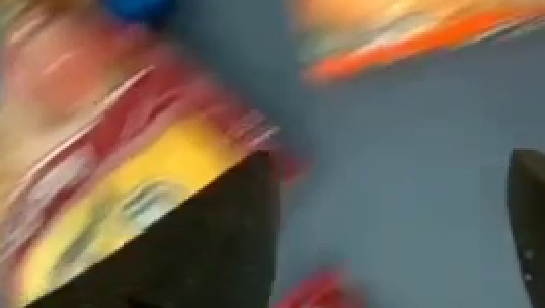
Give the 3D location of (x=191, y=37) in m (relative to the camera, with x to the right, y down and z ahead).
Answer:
(-0.029, -0.042, 0.238)

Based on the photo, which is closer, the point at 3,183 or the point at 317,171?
the point at 317,171

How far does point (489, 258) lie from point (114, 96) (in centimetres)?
12.1

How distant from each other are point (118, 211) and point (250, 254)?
139 mm

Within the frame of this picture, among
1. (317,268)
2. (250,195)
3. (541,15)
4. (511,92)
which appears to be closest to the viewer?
(250,195)

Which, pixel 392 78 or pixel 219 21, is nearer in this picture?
pixel 392 78

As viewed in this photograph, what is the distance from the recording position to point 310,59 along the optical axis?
0.209 metres

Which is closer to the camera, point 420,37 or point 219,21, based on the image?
point 420,37

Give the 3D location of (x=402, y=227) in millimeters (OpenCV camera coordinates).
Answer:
(39, 22, 200)

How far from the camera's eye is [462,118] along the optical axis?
7.17 inches

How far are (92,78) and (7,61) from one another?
42 mm

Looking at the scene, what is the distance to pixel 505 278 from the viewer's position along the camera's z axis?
7.18 inches

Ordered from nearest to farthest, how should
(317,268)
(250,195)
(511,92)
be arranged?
(250,195) → (511,92) → (317,268)

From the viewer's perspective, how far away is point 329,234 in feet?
0.709

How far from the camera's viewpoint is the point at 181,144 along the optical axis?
19.9 centimetres

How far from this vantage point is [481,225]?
0.605ft

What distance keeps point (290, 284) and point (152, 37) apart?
0.094m

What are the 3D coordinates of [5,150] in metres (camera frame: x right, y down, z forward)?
(-0.092, -0.002, 0.241)

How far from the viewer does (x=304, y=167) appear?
0.712ft

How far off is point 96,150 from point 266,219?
0.136 metres

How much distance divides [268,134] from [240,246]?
12.7 cm

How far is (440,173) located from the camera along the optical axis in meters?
0.189

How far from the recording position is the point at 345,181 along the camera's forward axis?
0.686ft
